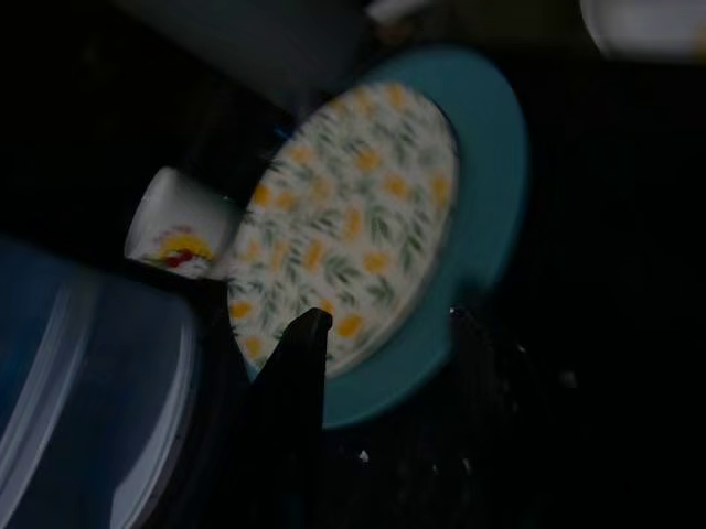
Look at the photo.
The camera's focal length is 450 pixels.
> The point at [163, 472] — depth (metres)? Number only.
0.33
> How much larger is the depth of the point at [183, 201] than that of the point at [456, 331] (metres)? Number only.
0.24
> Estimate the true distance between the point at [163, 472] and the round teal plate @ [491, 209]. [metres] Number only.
0.30
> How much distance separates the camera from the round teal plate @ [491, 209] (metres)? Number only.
0.17
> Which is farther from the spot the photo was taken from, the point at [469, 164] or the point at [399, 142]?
point at [399, 142]
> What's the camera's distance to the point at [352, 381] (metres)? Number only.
0.20
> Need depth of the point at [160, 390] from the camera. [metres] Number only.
0.35
